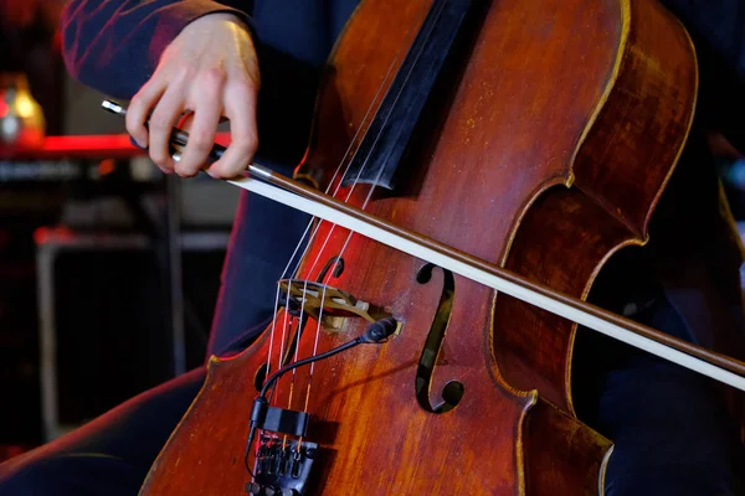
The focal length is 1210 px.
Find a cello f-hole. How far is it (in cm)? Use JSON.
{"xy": [436, 347], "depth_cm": 106.4}
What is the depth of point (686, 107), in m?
1.232
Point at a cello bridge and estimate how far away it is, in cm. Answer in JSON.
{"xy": [327, 301], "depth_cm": 107.3}
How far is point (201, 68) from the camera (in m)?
1.122
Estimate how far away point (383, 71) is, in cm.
127.7
